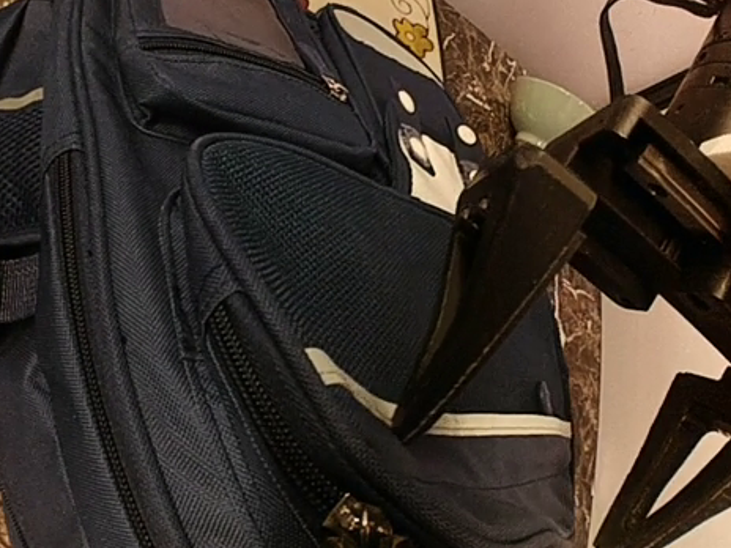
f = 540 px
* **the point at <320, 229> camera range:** 16.3 centimetres.
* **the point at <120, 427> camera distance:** 11.7 centimetres.
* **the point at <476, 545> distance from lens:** 12.5 centimetres.
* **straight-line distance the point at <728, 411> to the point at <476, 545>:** 8.5 centimetres.
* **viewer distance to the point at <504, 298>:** 11.4 centimetres.
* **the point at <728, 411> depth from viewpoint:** 13.2 centimetres.
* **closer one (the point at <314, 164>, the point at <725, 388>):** The point at <725, 388>.
